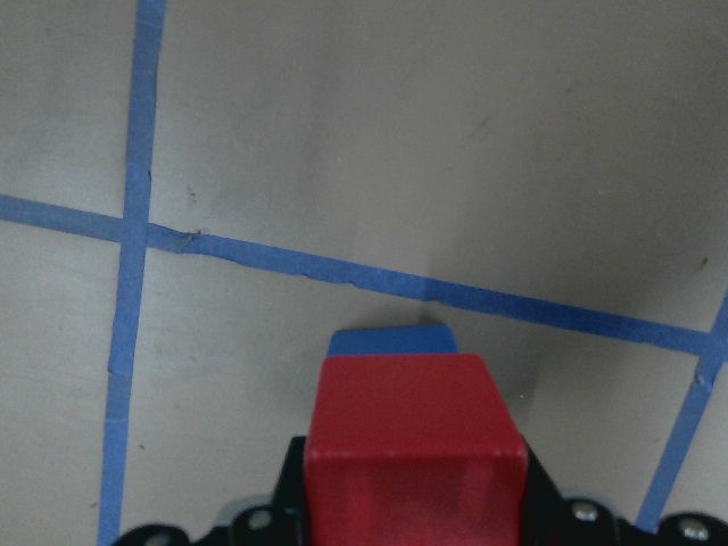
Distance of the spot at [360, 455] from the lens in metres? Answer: 0.128
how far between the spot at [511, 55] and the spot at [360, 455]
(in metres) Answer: 0.144
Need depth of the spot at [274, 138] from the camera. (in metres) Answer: 0.196
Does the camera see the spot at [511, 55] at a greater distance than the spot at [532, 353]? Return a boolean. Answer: False
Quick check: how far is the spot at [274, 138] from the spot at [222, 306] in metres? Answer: 0.070
